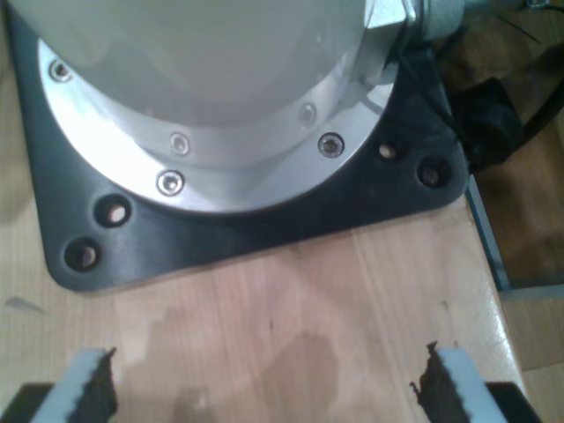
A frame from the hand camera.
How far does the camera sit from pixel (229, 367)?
Approximately 18.2 cm.
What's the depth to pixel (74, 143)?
Approximately 17.5 cm.
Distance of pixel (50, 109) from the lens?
Approximately 18.9 cm.
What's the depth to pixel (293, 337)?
Approximately 18.4 cm.
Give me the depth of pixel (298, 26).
Approximately 8.4 cm.
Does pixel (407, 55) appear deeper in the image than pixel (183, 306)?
Nope.
